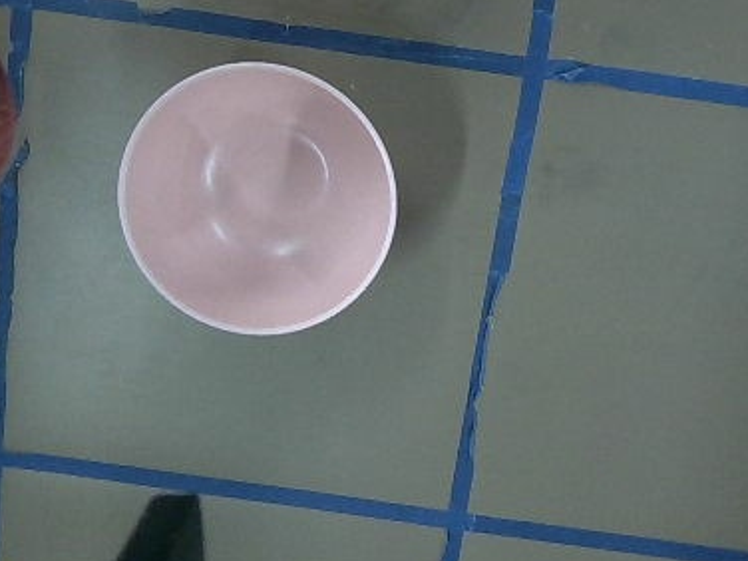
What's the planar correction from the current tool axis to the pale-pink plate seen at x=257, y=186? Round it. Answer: left 9 centimetres and up 2 centimetres
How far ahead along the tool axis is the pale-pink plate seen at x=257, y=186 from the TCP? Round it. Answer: 29 centimetres
